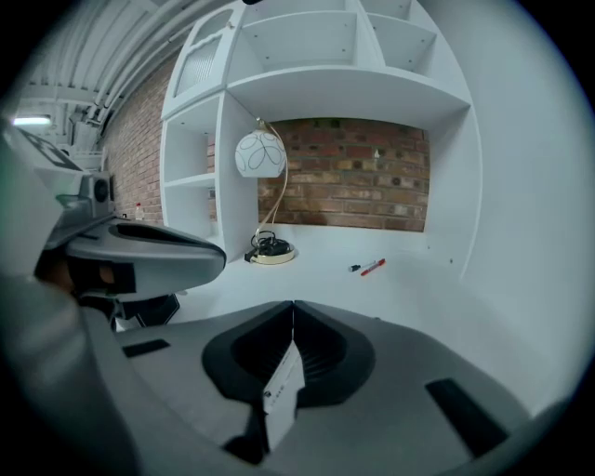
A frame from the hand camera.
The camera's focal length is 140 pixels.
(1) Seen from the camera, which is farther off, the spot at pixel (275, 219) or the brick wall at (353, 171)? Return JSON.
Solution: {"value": "spot at pixel (275, 219)"}
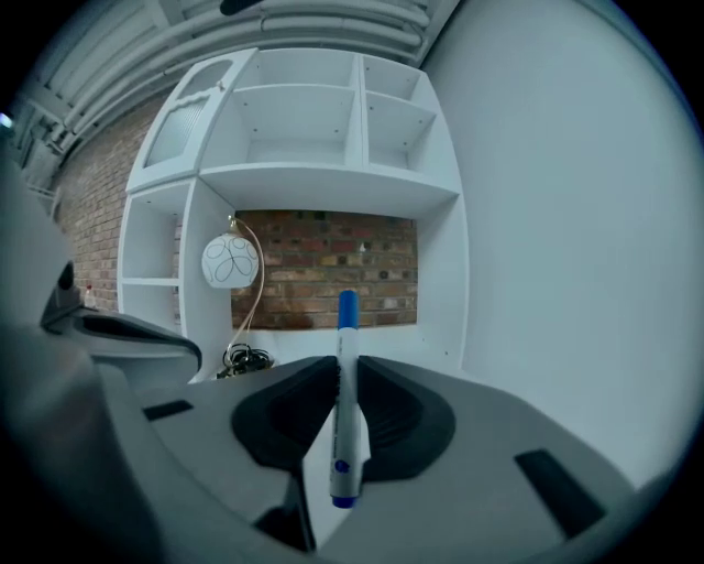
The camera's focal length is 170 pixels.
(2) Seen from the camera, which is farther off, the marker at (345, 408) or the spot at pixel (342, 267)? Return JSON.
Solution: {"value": "spot at pixel (342, 267)"}
